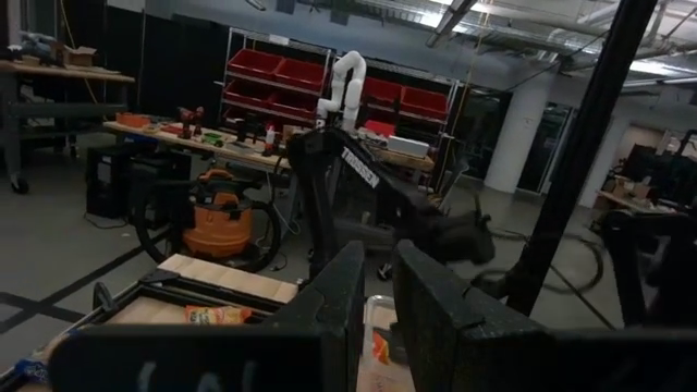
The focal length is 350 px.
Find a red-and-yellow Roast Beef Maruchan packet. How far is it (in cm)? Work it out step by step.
Location: (225, 315)
Edges: (185, 315), (251, 315)
Span in pixels = 251 - 185 = 66 px
Real span ~ 11.8 cm
Distance = focal length * real span / span in pixels = 350 * 11.8 / 66 = 62.6 cm
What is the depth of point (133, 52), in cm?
424.1
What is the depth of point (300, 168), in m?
0.674
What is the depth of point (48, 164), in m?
3.520
